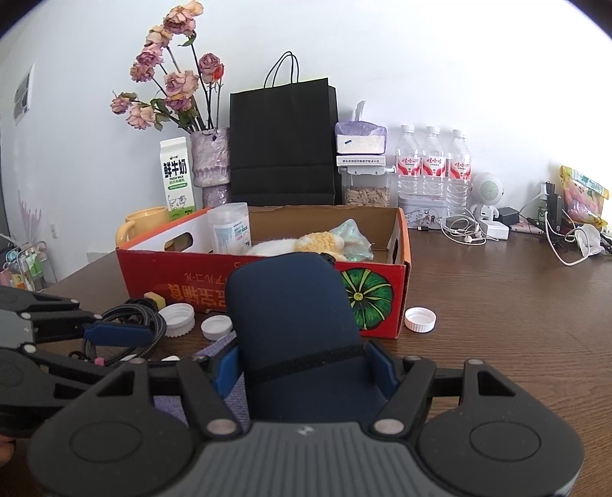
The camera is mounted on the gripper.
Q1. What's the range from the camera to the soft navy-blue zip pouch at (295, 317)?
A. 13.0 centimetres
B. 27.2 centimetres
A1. A

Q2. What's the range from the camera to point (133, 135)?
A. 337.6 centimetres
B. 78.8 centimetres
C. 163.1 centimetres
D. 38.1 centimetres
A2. B

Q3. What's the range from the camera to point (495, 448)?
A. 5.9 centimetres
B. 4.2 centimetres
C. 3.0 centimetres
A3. B

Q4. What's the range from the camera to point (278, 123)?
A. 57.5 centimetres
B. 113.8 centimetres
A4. A

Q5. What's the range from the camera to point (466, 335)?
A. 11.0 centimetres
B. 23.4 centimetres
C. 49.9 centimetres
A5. B

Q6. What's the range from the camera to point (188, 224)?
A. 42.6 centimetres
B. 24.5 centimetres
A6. A

